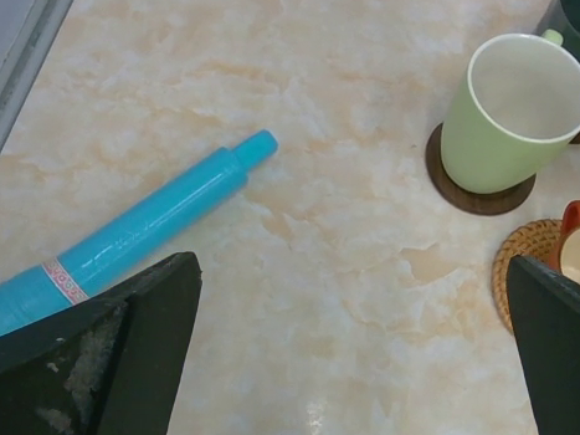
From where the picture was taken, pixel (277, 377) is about 36.0 centimetres away.
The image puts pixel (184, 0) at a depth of 47.1 centimetres.
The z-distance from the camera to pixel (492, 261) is 38.7 centimetres.
